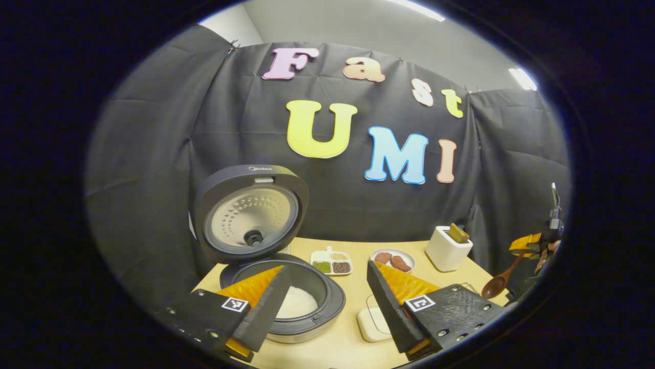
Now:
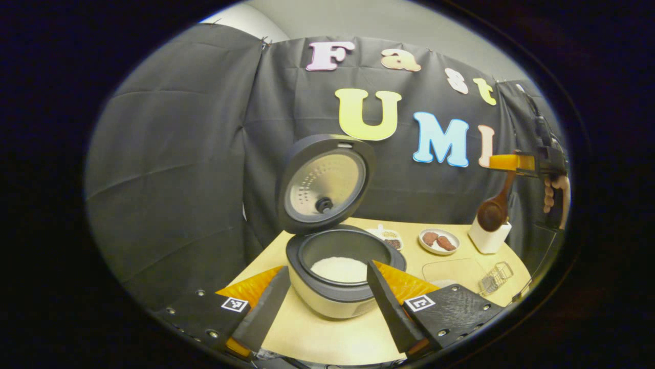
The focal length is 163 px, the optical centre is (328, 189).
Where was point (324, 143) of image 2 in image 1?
[239, 179]
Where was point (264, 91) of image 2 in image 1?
[217, 100]
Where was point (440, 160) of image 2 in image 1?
[394, 177]
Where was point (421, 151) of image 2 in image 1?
[374, 169]
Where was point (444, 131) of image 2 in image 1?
[400, 147]
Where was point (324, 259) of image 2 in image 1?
hidden
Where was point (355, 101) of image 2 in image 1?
[306, 114]
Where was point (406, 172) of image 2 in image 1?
[357, 190]
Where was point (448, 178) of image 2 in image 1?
[402, 195]
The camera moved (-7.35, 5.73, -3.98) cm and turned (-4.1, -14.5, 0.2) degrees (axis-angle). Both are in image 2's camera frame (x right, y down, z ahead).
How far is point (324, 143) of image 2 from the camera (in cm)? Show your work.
Match in image 1: (239, 179)
Lens distortion: too large to triangulate
Depth by eye ~ 27.9 cm
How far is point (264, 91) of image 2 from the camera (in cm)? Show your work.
Match in image 1: (217, 100)
Lens distortion: too large to triangulate
Depth by eye ~ 79.8 cm
